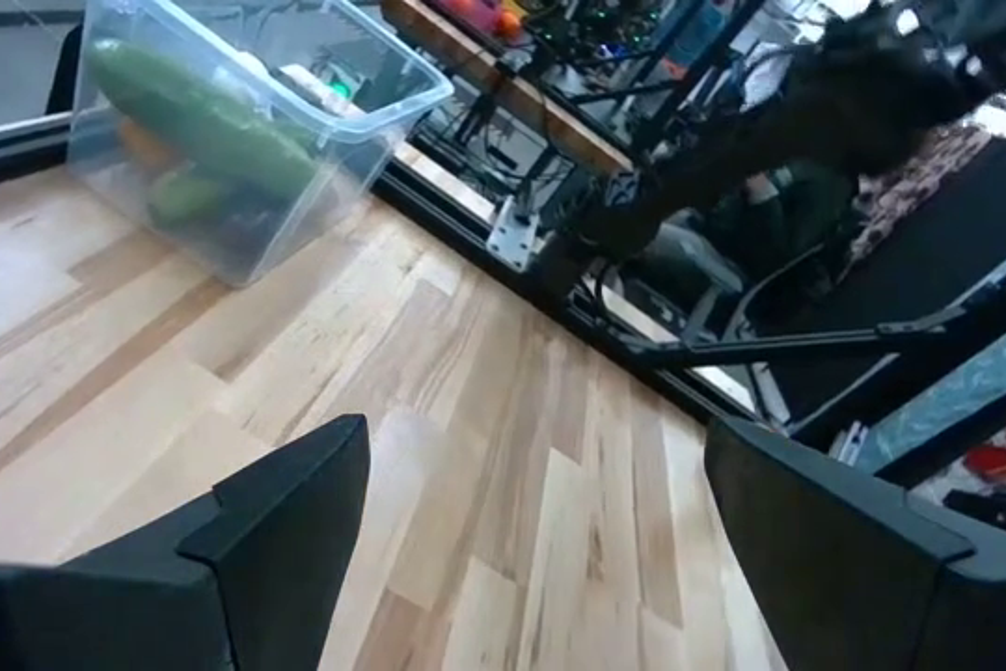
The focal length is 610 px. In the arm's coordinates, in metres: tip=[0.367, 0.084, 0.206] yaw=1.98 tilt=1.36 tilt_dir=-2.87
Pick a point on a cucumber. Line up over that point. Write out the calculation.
Cucumber: at (215, 127)
Where the gripper would land: below the image
Gap right in the image ≈ -0.140 m
Gap up in the image ≈ 0.291 m
Image right, in the arm's axes = (cos(yaw), sin(yaw)) = (cos(1.98), sin(1.98)) = (-0.398, 0.917)
Image up, in the arm's axes = (-sin(yaw), cos(yaw)) = (-0.917, -0.398)
Move = gap right * image right + gap up * image up = -0.140 * (-0.398, 0.917) + 0.291 * (-0.917, -0.398) = (-0.211, -0.244) m
Goal = tip + move = (0.367, 0.084) + (-0.211, -0.244) = (0.156, -0.160) m
Distance to move = sqrt((-0.211)^2 + (-0.244)^2) = 0.323 m
Already lined up (within 0.02 m)? 0.323 >= 0.02, so no
